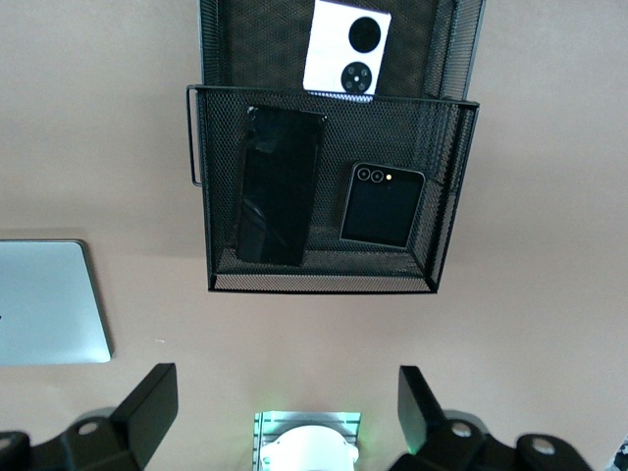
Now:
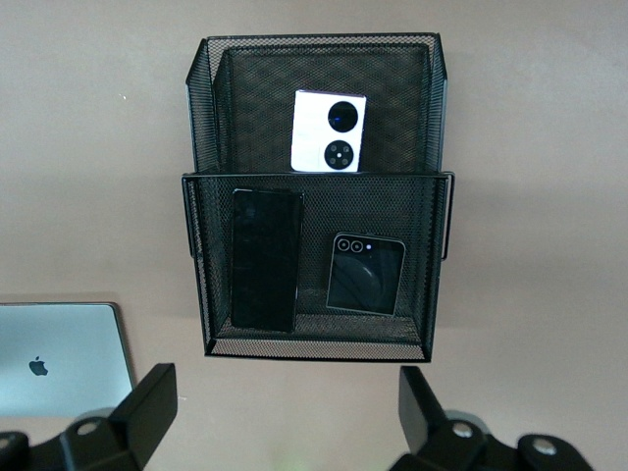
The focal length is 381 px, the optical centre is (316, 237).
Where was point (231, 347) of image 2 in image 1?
[234, 282]
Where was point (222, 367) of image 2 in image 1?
[208, 306]
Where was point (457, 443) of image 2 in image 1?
on the gripper
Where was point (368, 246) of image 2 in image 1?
[388, 176]
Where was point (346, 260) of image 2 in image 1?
[365, 190]
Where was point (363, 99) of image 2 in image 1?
[388, 16]
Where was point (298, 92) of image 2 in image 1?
[318, 2]
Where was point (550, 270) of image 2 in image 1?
[531, 210]
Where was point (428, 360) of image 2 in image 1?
[433, 291]
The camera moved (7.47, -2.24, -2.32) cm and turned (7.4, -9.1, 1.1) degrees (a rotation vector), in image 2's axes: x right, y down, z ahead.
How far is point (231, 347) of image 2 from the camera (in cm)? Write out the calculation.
Match in image 1: (234, 282)
Lens distortion: small
Corrected for the turn = (234, 282) rotated by (-7.4, 9.1, -1.1) degrees = (296, 333)
Parallax in x = 296 − 231 = 65 px
Pixels from centre = 296 − 316 = -20 px
Depth = (focal length × move right − pixels from centre × move ahead) ÷ parallax = (381 × 7.47 − (-20) × (-2.32)) ÷ 65 = (2846.07 − 46.4) ÷ 65 = 2799.67 ÷ 65 = 43.1 cm
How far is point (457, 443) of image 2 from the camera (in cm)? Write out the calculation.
Match in image 1: it moves with the camera, so can't triangulate
Estimated depth ≈ 9.9 cm
